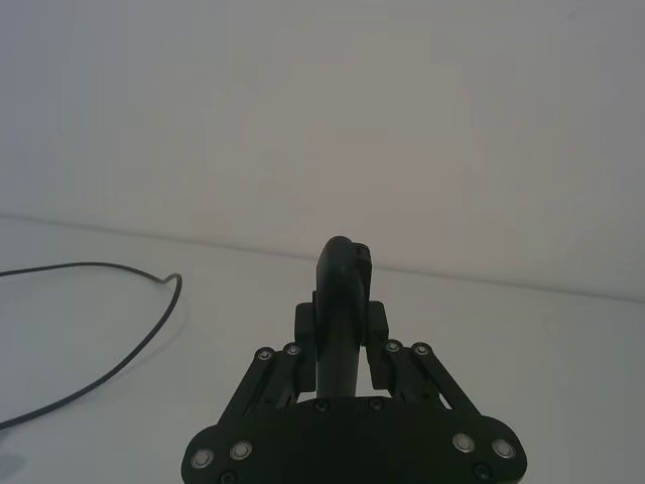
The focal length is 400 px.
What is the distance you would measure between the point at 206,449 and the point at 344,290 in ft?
0.238

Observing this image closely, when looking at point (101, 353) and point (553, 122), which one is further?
point (553, 122)

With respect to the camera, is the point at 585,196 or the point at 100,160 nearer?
the point at 585,196

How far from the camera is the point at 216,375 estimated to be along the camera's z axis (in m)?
0.338

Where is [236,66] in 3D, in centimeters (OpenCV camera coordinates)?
(-10.6, -21.1, 47.2)

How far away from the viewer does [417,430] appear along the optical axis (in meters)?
0.105

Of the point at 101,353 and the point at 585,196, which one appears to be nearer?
the point at 101,353

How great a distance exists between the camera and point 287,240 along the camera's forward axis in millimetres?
566

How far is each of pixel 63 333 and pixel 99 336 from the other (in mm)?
37

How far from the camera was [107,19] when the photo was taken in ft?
1.601

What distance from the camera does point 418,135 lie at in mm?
460

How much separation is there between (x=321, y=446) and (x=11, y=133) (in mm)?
727

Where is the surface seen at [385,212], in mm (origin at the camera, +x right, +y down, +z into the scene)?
(79, -39, 514)

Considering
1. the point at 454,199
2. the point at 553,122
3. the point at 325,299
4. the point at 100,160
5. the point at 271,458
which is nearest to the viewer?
the point at 271,458

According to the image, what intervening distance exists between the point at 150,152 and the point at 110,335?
28.3 cm

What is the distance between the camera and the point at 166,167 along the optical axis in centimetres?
56.1

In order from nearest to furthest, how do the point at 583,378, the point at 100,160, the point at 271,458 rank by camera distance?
the point at 271,458 < the point at 583,378 < the point at 100,160

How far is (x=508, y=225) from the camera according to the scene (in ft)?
1.589

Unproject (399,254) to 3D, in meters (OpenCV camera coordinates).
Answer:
(0.101, 0.017, 0.535)

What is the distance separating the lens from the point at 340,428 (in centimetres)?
10.6

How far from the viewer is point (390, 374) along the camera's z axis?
14.7cm

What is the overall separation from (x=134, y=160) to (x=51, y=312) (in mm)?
249

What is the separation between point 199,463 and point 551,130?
1.523 ft
